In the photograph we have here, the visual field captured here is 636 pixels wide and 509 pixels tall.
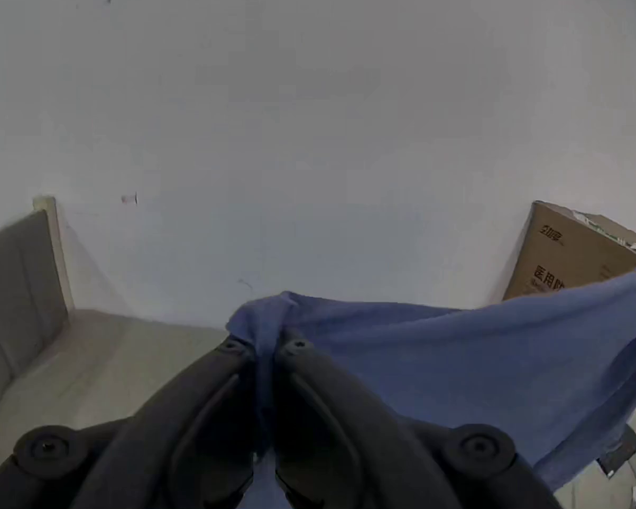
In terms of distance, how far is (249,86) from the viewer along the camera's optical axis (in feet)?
1.985

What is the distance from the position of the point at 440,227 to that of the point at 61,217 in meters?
1.119

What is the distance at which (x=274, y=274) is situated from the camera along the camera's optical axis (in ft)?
2.703

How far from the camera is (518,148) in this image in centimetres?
78.3

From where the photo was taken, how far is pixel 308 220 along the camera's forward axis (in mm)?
770

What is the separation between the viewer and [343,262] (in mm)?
840

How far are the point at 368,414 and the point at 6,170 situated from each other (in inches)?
43.55

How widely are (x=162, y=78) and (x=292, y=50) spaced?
1.061ft

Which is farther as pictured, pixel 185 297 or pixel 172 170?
pixel 185 297

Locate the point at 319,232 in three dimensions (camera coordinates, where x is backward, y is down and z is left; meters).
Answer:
(-0.790, -0.058, -0.005)

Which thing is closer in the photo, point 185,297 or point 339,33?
point 339,33

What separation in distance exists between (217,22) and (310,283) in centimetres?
72.2

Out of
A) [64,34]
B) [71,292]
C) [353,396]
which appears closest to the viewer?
[353,396]

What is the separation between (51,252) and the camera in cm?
63.0

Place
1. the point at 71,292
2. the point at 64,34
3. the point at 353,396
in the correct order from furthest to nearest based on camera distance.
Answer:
the point at 71,292 > the point at 64,34 > the point at 353,396

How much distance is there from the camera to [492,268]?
3.136ft

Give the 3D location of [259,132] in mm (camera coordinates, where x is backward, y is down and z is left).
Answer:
(-656, -287, 134)

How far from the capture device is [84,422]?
0.456m

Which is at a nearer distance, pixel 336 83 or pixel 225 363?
pixel 225 363

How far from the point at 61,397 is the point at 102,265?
413 millimetres

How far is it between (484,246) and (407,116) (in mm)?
500

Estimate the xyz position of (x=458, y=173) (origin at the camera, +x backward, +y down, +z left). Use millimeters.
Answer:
(-784, -213, -406)

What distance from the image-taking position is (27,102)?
0.484 meters
